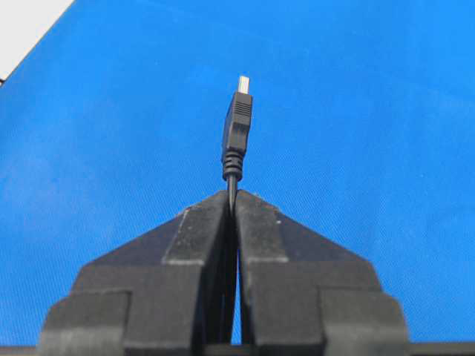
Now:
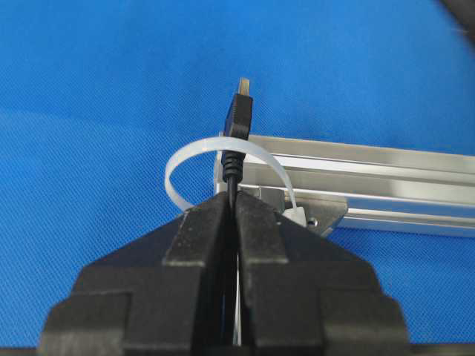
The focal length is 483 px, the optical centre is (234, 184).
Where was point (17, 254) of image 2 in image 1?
[370, 162]
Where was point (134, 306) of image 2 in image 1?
on the gripper
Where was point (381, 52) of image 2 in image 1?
out of view
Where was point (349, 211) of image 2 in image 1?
out of view
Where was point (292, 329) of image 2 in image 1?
on the gripper
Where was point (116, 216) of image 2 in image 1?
[435, 152]
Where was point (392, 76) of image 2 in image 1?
out of view
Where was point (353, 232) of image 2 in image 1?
out of view
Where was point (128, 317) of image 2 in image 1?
on the gripper
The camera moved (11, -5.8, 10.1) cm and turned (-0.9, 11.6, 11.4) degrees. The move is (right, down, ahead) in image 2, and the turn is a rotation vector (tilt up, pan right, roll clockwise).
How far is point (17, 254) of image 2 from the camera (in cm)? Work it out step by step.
Match in image 1: (370, 162)
Lens distortion: small
With the camera's turn undone = (370, 162) rotated by (0.9, -11.6, -11.4) degrees = (262, 139)
Disparity in x = 262 - 17 = 245 px
Pixels from centre = 262 - 234 = 28 px
Depth = (focal length · move right - pixels from centre · move ahead) / disparity = (483 · 11 - 28 · 10.1) / 245 = (5313 - 282.8) / 245 = 5030.2 / 245 = 20.5 cm
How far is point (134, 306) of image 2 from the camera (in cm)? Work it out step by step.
Match in image 1: it moves with the camera, so can't triangulate
Depth by eye ≈ 7.9 cm
